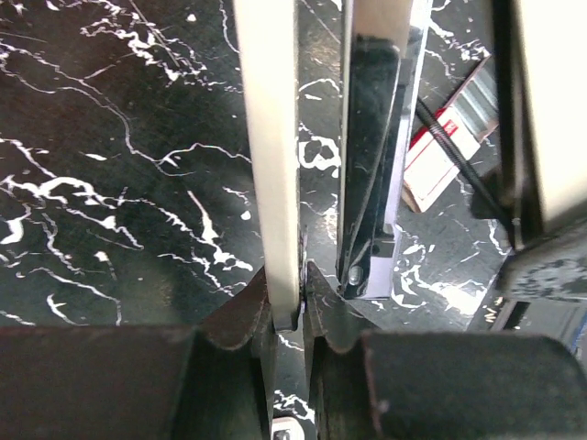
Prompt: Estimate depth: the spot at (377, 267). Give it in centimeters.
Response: 11.0 centimeters

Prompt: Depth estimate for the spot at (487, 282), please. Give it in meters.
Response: 0.286 meters

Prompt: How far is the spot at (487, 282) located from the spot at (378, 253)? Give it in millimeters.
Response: 224 millimeters

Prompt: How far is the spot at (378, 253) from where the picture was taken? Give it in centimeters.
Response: 10.7 centimeters

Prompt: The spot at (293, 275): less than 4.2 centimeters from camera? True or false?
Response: False

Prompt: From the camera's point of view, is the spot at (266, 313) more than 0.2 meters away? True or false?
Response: False

